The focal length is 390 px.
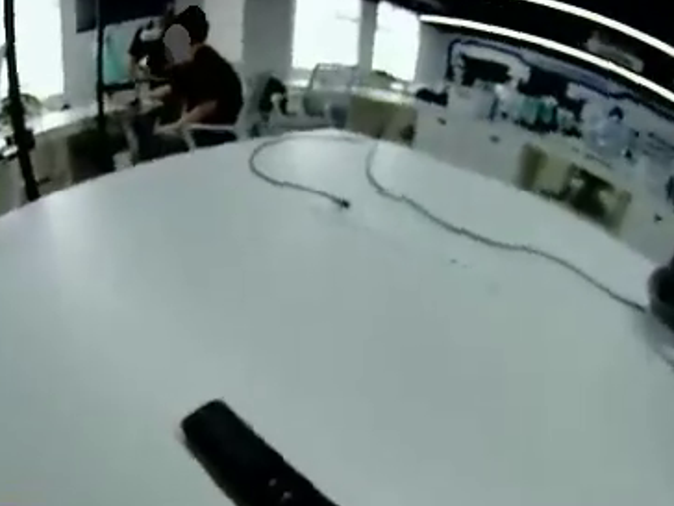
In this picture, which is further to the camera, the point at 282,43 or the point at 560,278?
the point at 282,43

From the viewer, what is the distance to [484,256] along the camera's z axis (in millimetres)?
537

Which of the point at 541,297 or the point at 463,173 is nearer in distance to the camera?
the point at 541,297

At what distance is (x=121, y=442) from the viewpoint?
8.41 inches

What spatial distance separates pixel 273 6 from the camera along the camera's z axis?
312.2cm

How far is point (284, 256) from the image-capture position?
1.501 feet

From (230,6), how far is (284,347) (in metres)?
3.602

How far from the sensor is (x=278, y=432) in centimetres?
24.3

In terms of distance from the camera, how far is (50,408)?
223mm

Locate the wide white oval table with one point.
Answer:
(432,347)

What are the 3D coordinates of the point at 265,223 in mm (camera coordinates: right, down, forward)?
(-97, -42, 538)

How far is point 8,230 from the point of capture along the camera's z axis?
490 millimetres

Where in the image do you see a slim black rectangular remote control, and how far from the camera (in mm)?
[280, 493], 191 mm

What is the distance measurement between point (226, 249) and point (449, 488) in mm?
360

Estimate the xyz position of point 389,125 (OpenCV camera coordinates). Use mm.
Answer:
(444, -1056, 3078)

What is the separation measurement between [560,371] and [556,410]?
0.059m

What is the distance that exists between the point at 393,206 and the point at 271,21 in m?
3.359

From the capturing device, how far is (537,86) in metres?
4.437

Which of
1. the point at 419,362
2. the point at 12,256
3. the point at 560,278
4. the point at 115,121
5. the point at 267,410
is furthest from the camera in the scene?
the point at 115,121
